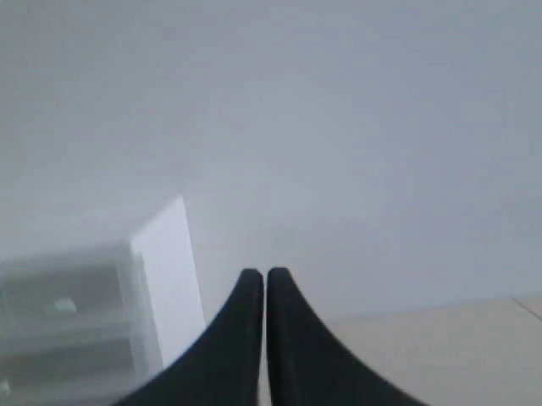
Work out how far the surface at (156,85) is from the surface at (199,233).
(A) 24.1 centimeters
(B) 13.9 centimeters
A

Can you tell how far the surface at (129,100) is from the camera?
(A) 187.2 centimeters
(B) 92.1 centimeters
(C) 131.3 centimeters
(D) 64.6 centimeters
D

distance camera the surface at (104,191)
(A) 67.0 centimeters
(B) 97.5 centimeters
A

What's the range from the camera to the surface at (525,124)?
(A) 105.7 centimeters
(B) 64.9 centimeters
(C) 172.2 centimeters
B

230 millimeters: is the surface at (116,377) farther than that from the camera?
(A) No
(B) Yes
B

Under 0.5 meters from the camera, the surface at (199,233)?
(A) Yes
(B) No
B

